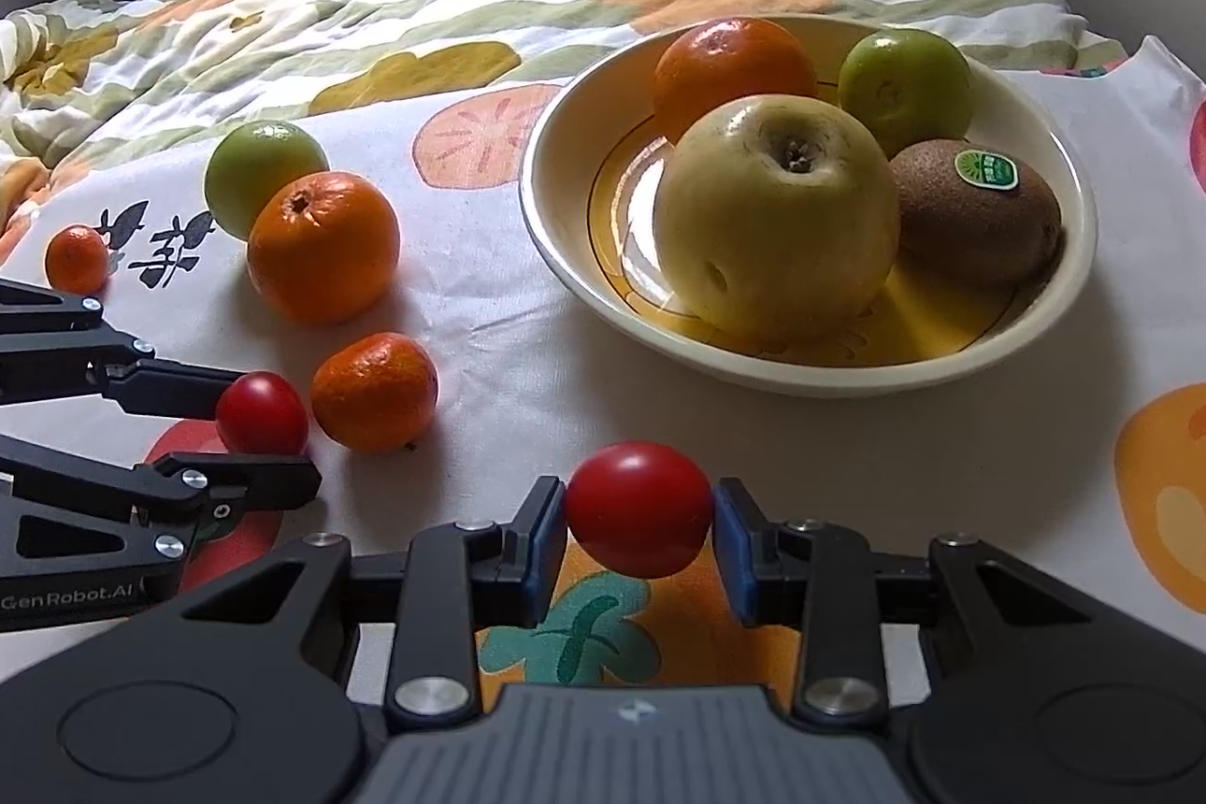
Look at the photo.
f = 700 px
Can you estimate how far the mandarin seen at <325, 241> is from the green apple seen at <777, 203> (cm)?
14.7 centimetres
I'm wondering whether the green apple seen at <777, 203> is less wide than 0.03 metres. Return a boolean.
False
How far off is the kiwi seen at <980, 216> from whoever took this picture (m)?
0.192 metres
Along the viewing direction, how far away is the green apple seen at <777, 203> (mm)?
171 millimetres
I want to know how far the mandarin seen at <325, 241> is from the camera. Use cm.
21.8 centimetres
